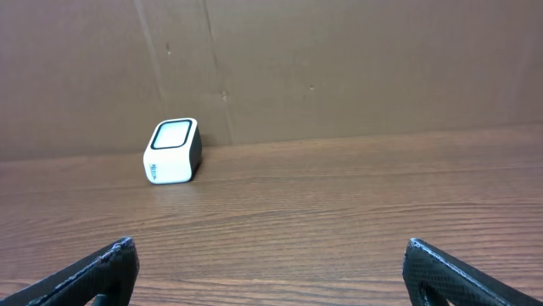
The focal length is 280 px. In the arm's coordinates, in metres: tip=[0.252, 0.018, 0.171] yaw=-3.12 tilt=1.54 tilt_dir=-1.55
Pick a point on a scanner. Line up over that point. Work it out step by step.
Scanner: pixel (174, 150)
Where the gripper would land: below the image
Gap right in the image ≈ -0.195 m
Gap up in the image ≈ 0.385 m
Image right, in the arm's axes = (cos(yaw), sin(yaw)) = (cos(-3.12), sin(-3.12)) = (-1.000, -0.022)
Image up, in the arm's axes = (-sin(yaw), cos(yaw)) = (0.022, -1.000)
Move = gap right × image right + gap up × image up = -0.195 × (-1.000, -0.022) + 0.385 × (0.022, -1.000) = (0.203, -0.381) m
Goal = tip + move = (0.252, 0.018) + (0.203, -0.381) = (0.455, -0.363) m
Length of the move = √(0.203² + (-0.381)²) = 0.432 m
Lined up before moving (within 0.02 m)? 0.432 ≥ 0.02, so no
